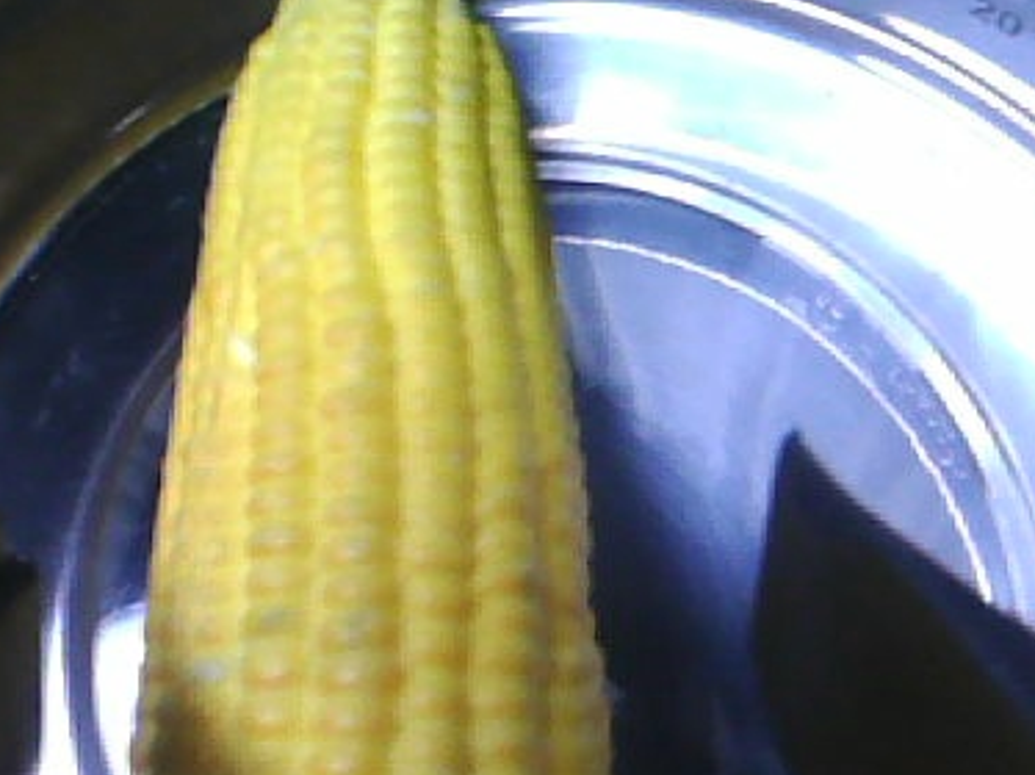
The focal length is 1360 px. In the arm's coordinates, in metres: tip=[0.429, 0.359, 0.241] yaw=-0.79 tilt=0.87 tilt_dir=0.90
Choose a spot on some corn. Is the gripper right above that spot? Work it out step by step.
Corn: at (374, 726)
Spot straight below the gripper: (452, 695)
Error right in the image ~ -0.009 m
Error up in the image ~ -0.004 m
Image right, in the arm's axes = (cos(yaw), sin(yaw)) = (cos(-0.79), sin(-0.79)) = (0.704, -0.710)
Image up, in the arm's axes = (-sin(yaw), cos(yaw)) = (0.710, 0.704)
Move = error right * image right + error up * image up = -0.009 * (0.704, -0.710) + (-0.004) * (0.710, 0.704) = (-0.009, 0.004) m
New position = tip + move = (0.429, 0.359) + (-0.009, 0.004) = (0.420, 0.363) m
Length of the move = sqrt((-0.009)**2 + 0.004**2) = 0.010 m
Lined up (within 0.02 m)? 0.010 < 0.02, so yes
